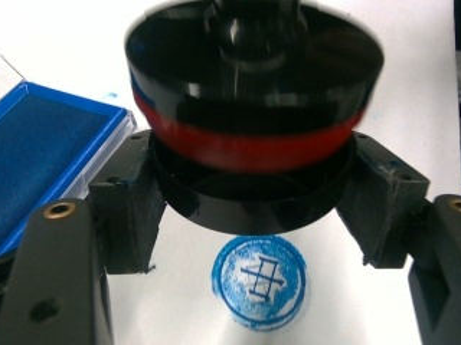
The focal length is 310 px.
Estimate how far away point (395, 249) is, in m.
0.069
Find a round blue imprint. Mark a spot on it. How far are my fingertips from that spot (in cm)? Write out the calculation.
Where the fingertips would meet: at (244, 159), depth ≈ 10.8 cm
Round blue imprint: at (258, 281), depth ≈ 14.5 cm
Forward = object depth - fingertip depth = 14.5 - 10.8 = 3.7 cm
Right of the fingertips ≈ 0.8 cm
Down from the fingertips ≈ 5.5 cm
Total distance = sqrt(forward^2 + right^2 + down^2) = sqrt(3.7^2 + 0.8^2 + 5.5^2) = 6.7 cm
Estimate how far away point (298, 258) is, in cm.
15.0
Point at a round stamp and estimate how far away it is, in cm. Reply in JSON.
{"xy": [252, 130], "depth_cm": 5.7}
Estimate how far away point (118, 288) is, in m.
0.144
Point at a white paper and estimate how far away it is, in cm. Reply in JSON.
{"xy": [401, 58], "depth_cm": 23.3}
